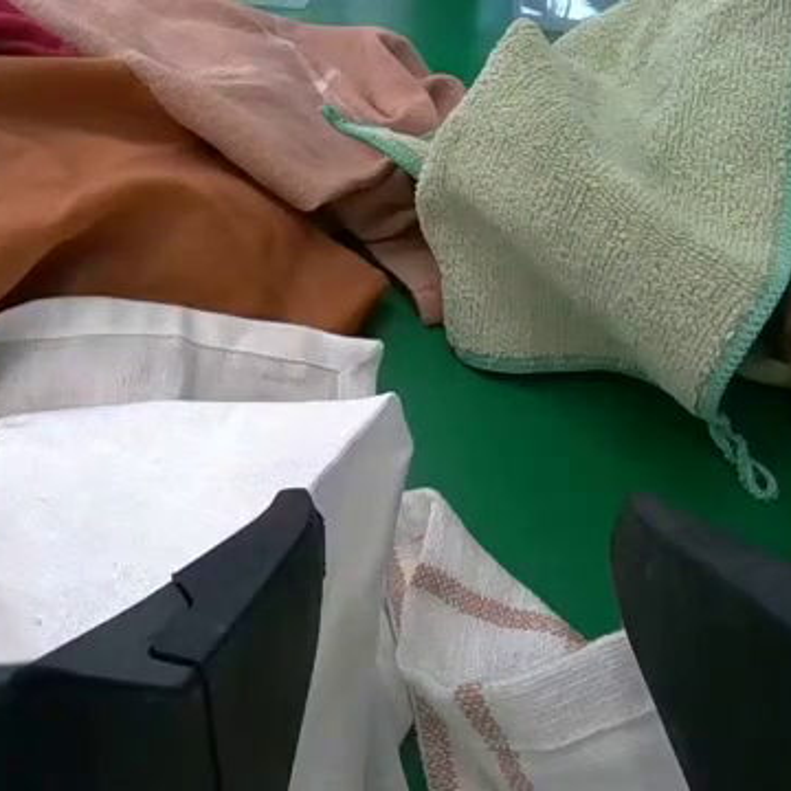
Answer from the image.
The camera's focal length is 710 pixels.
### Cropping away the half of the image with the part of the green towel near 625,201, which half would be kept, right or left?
left

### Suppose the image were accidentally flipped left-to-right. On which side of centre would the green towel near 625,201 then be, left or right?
left

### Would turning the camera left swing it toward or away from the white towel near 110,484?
toward

